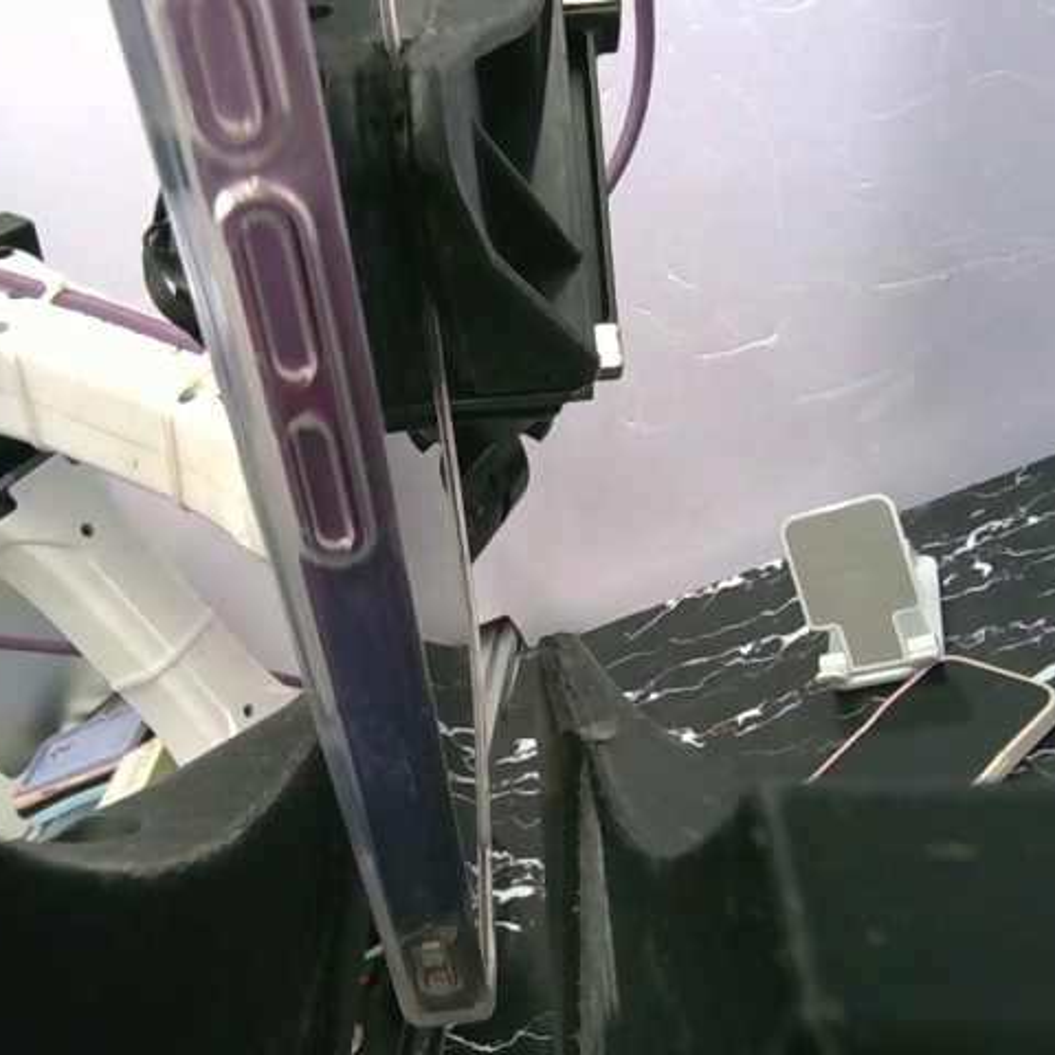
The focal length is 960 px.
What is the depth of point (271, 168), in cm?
6.3
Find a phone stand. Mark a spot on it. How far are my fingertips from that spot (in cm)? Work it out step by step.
Where the fingertips would meet: at (461, 650), depth ≈ 14.9 cm
Phone stand: at (862, 576), depth ≈ 53.4 cm
Forward = object depth - fingertip depth = 53.4 - 14.9 = 38.5 cm
Right of the fingertips ≈ 20.5 cm
Down from the fingertips ≈ 0.5 cm
Total distance = √(forward² + right² + down²) = √(38.5² + 20.5² + 0.5²) = 43.6 cm
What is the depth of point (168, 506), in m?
0.778
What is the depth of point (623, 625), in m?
0.736
